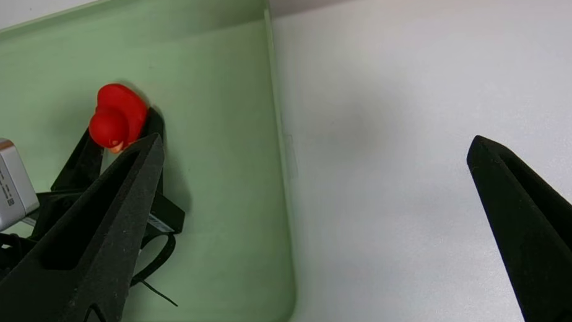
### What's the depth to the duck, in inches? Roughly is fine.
11 inches.

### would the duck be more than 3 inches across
Nope.

